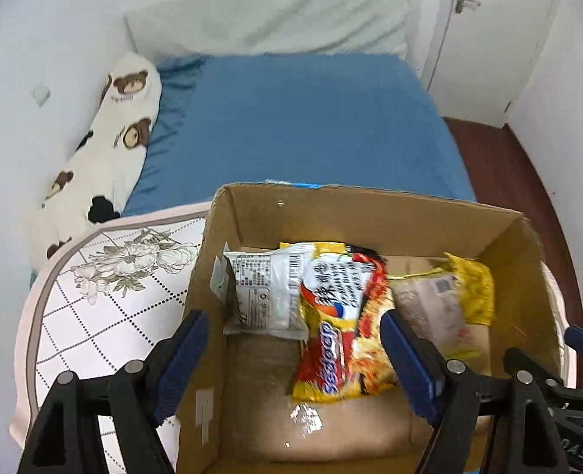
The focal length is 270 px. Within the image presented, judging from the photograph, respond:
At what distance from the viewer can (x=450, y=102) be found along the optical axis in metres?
1.461

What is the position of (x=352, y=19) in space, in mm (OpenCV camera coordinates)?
(307, -1091, 973)

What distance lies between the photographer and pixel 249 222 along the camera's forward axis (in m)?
0.263

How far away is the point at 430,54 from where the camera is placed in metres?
1.157

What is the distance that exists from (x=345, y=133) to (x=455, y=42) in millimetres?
1139

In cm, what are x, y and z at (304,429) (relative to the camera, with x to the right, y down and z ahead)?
(1.3, 19.1, 21.2)

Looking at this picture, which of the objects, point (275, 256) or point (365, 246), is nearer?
point (275, 256)

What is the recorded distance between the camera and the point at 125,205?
771 millimetres

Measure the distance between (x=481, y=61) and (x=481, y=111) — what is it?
0.473 metres

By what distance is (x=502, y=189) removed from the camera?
1.298 m

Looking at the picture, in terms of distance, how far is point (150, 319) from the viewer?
0.251 meters

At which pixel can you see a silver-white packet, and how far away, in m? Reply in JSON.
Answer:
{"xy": [267, 290], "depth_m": 0.233}

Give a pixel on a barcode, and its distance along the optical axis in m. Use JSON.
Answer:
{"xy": [444, 284], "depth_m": 0.254}

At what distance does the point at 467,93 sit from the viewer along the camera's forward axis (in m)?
1.353

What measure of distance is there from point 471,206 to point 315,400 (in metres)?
0.239

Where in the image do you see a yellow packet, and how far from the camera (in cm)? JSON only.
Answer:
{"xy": [474, 288], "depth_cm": 24.1}

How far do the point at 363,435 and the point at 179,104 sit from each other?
1237 mm

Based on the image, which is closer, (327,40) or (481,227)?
(481,227)

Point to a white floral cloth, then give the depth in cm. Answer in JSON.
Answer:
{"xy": [106, 293], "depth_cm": 26.2}

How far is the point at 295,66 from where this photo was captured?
106.1 cm

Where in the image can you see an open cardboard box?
(520, 275)

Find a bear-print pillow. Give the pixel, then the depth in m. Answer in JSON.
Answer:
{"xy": [110, 155], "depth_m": 0.788}

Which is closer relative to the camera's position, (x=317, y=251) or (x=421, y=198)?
(x=421, y=198)
